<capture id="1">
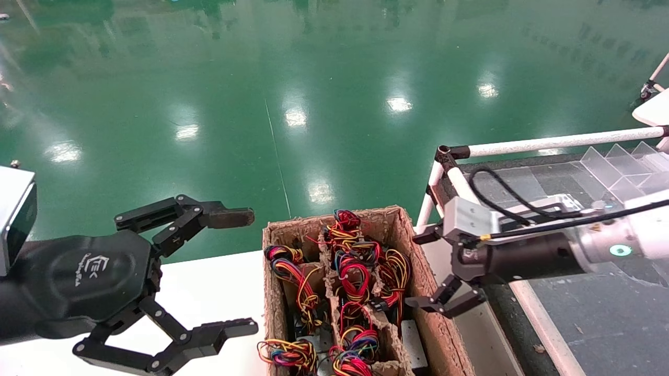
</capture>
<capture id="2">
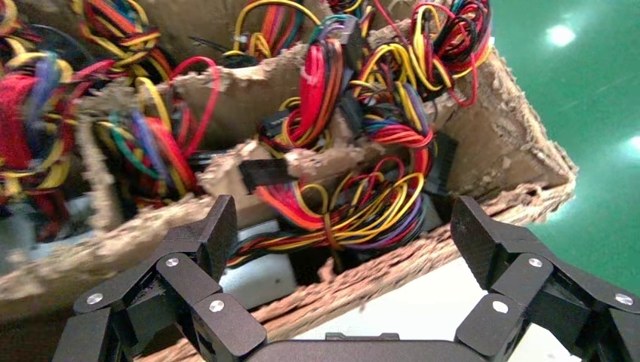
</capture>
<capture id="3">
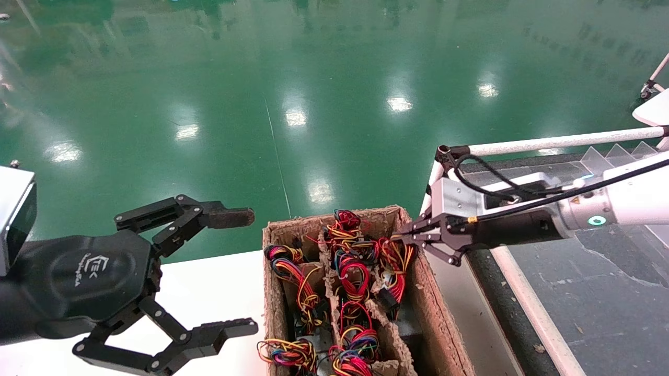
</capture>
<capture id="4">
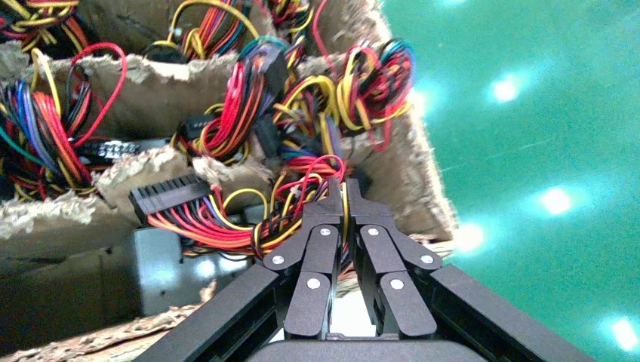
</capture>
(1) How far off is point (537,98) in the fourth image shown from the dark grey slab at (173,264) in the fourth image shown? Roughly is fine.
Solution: 88 inches
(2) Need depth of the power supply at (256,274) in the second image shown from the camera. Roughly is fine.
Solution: 9 inches
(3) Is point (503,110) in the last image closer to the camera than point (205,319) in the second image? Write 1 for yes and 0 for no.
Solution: 0
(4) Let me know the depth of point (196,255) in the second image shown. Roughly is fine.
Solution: 4 inches
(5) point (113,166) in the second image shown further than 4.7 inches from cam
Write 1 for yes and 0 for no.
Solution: 1
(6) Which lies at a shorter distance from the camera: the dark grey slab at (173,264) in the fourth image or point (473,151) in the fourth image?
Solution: the dark grey slab at (173,264) in the fourth image
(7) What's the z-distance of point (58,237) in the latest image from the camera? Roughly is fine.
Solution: 7 inches
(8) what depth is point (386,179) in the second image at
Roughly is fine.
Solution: 9 inches
